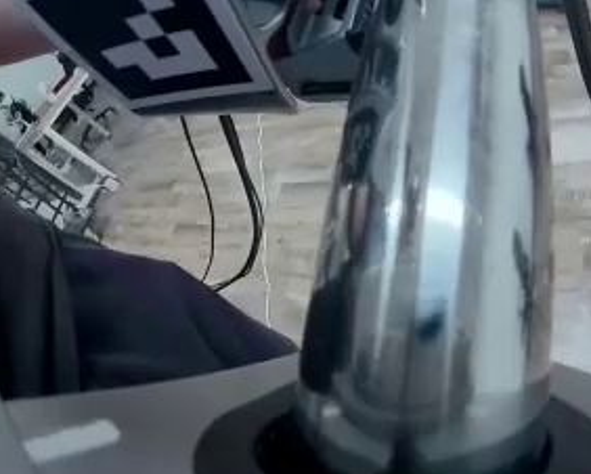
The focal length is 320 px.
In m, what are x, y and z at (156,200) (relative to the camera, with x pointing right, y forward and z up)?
(-0.865, 2.031, 0.206)

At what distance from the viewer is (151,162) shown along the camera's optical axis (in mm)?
2331

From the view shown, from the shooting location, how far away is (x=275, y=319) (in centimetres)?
113.0

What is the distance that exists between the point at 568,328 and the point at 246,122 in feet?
5.929

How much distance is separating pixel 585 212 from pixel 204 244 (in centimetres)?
151.1

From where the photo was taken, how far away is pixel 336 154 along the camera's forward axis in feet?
4.217

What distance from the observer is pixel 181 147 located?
2.157m

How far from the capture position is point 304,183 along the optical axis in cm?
132.1

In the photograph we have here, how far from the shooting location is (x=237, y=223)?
146.5 cm

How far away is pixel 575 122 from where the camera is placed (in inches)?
27.63

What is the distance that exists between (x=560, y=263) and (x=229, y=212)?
1341 millimetres

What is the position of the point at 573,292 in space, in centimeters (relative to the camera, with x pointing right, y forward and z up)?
(66.2, 58.3, -16.8)

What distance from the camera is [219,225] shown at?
1.541m

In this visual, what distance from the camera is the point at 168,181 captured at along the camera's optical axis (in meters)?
2.033

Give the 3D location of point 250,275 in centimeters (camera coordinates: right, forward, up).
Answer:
(-17.4, 128.5, -14.8)
